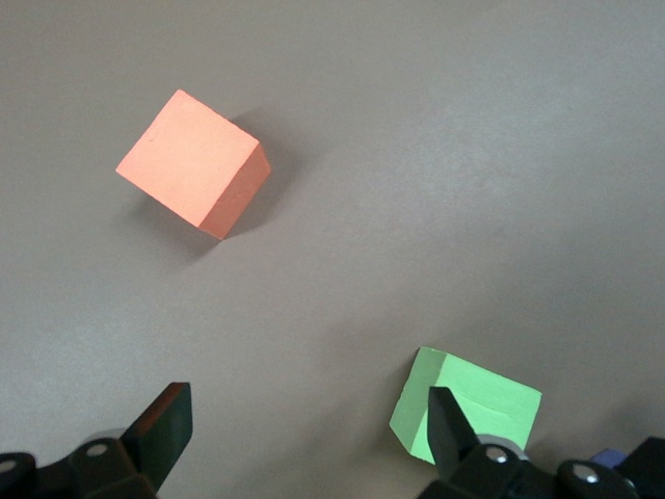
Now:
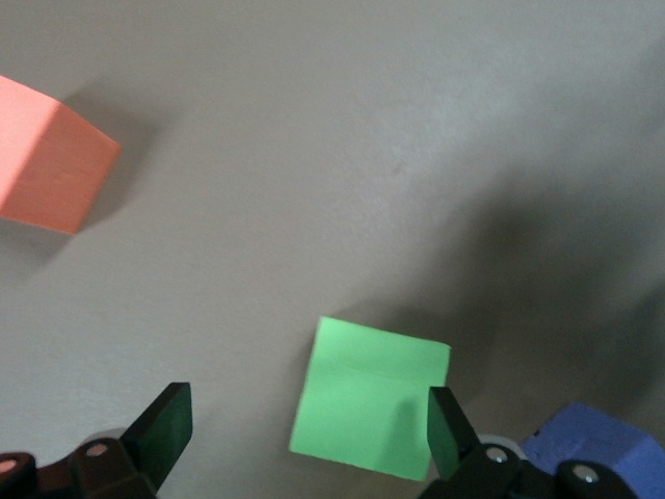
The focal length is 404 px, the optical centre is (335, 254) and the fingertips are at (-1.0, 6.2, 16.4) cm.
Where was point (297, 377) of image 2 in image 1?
[397, 387]
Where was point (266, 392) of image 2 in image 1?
[366, 397]
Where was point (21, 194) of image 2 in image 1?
[214, 211]
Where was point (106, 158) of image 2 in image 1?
[261, 180]
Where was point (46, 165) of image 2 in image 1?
[233, 189]
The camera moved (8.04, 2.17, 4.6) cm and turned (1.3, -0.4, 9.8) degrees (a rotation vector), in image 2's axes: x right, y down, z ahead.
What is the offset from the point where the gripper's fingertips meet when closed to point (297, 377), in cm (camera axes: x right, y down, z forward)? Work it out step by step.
In image 1: (397, 387)
Lens distortion: small
Corrected for the turn = (397, 387) rotated by (-1.3, 0.4, -9.8) degrees = (423, 384)
Shift in x = 423 - 297 = 126 px
Pixels from centre = 423 - 335 = 88 px
Depth = (focal length × move right - pixels from centre × move ahead) / shift = (404 × 8.04 - 88 × 4.6) / 126 = (3248.16 - 404.8) / 126 = 2843.36 / 126 = 22.6 cm
Right of the camera = (x - centre x) × depth / focal length = (297 - 335) × 22.6 / 404 = -2.1 cm
Down from the camera = (y - centre y) × depth / focal length = (377 - 254) × 22.6 / 404 = 6.9 cm
Offset = (right, down, depth) - fingertips = (-2.1, 6.9, 22.6) - (-1.0, 6.2, 16.4) = (-1.1, 0.7, 6.2) cm
Between the fingers? no
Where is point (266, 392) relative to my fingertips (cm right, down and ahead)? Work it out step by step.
In image 1: (366, 397)
Lens distortion: small
Corrected for the turn = (366, 397) rotated by (-1.3, 0.4, -9.8) degrees = (394, 400)
Shift in x = 394 - 266 = 128 px
Pixels from centre = 394 - 335 = 59 px
Depth = (focal length × move right - pixels from centre × move ahead) / shift = (404 × 8.04 - 59 × 4.6) / 128 = (3248.16 - 271.4) / 128 = 2976.76 / 128 = 23.3 cm
Right of the camera = (x - centre x) × depth / focal length = (266 - 335) × 23.3 / 404 = -4.0 cm
Down from the camera = (y - centre y) × depth / focal length = (392 - 254) × 23.3 / 404 = 8.0 cm
Offset = (right, down, depth) - fingertips = (-4.0, 8.0, 23.3) - (-1.0, 6.2, 16.4) = (-3.0, 1.8, 6.9) cm
Between the fingers? no
